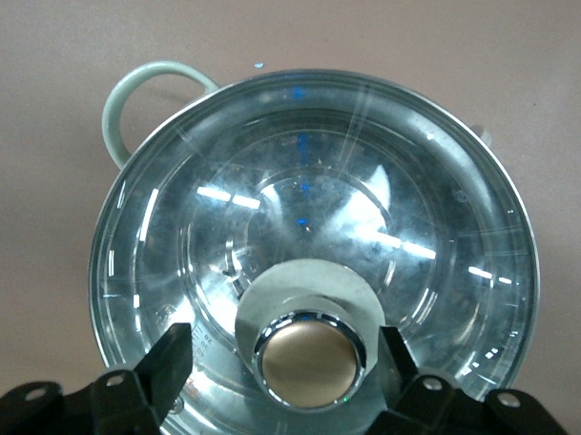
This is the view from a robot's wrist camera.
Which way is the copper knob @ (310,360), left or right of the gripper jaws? right
